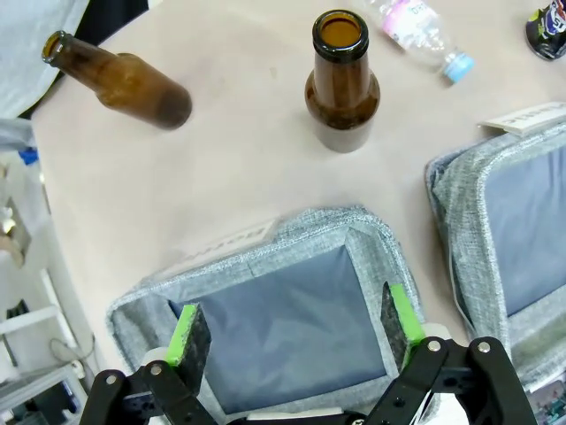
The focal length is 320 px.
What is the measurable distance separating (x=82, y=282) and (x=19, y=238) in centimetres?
165.8

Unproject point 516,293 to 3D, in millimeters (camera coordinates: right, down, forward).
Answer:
(259, 85, 283)

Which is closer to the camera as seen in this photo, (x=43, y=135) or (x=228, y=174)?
(x=228, y=174)

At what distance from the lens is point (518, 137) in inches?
8.25

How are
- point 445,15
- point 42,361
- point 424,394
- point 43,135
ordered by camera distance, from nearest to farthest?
point 424,394, point 445,15, point 43,135, point 42,361

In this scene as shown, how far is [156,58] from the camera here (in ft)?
1.16

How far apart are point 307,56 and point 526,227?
307 mm

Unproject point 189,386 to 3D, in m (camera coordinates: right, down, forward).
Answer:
(-0.034, 0.061, 0.102)

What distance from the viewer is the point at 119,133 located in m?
0.36

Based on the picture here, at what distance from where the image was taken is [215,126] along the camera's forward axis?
34.2cm

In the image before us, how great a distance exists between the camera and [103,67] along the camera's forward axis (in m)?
0.22

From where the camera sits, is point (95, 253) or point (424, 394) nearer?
point (424, 394)

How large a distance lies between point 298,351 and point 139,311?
0.601ft

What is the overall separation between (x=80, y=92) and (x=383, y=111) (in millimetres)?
413

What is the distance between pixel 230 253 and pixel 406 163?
0.641ft

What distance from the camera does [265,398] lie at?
34.0 centimetres

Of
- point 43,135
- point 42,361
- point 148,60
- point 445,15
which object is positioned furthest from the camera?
point 42,361

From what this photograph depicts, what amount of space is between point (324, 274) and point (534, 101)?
32.2 centimetres

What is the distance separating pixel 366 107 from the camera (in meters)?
0.20

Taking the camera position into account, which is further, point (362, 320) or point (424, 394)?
point (362, 320)

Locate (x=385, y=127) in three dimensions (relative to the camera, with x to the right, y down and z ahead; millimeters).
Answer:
(105, -93, 310)

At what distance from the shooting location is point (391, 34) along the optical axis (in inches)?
10.83

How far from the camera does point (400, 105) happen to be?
0.31 meters
